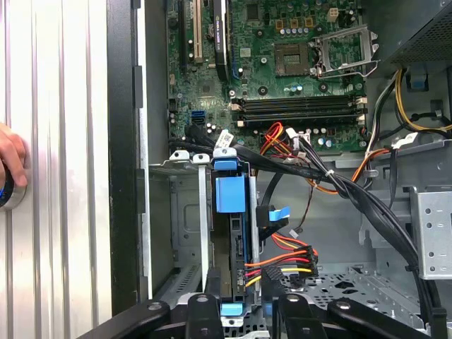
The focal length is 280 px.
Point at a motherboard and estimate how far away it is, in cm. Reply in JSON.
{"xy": [244, 56], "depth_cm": 35.6}
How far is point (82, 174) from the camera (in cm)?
38.0
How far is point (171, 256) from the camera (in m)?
0.350
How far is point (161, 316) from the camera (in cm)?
9.9
